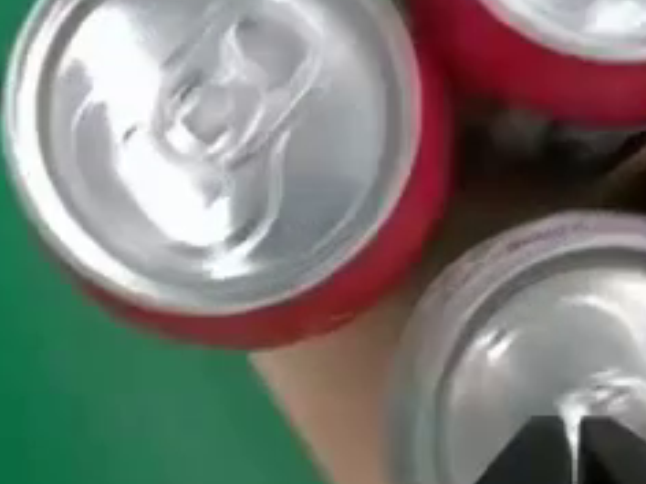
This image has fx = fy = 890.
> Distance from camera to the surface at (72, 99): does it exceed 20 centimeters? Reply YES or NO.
NO
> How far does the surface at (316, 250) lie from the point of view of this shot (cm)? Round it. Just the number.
12
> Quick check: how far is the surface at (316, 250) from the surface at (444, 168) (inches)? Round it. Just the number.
1
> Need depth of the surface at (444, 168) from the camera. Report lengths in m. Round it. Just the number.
0.14
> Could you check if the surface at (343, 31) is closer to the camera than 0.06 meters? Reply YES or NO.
NO
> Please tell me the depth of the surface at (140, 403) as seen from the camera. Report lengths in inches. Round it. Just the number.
12
